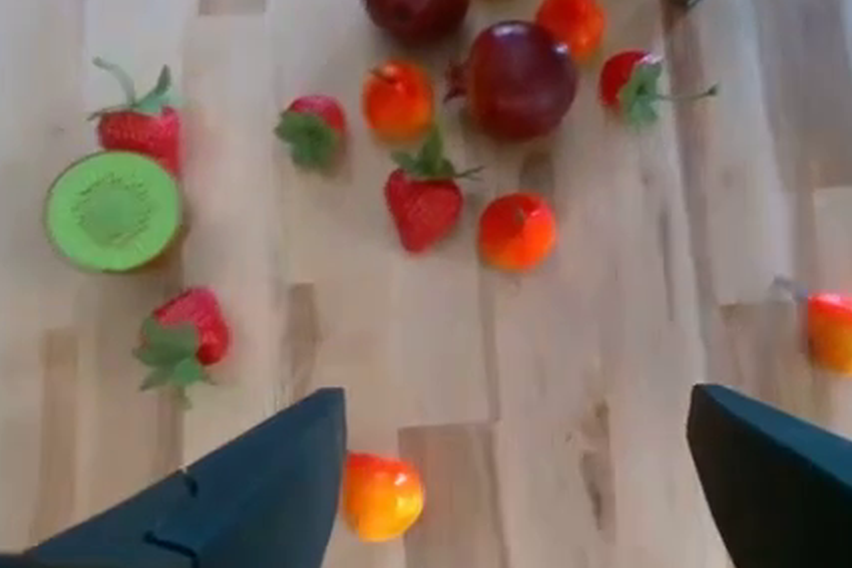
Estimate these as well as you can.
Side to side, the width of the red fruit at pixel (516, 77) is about 46 millimeters.
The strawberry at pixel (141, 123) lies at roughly 258 millimeters from the camera.
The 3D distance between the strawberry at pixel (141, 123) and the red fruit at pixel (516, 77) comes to 150 millimeters.
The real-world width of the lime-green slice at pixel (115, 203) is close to 48 millimeters.
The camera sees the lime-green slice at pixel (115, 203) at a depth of 244 millimeters.
